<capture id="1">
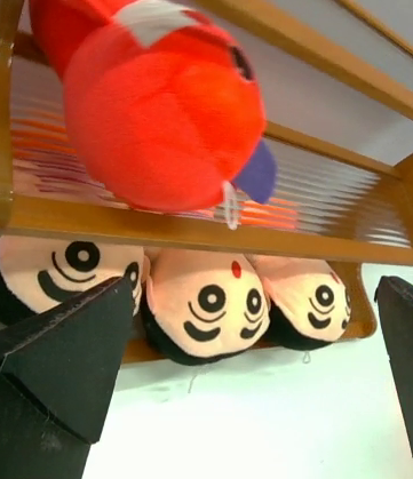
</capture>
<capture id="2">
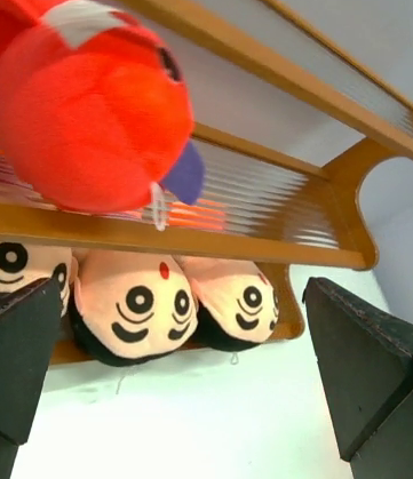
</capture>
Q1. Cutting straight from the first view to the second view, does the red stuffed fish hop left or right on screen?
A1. left

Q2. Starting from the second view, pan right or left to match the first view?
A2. left

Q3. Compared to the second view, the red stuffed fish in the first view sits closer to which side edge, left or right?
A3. right

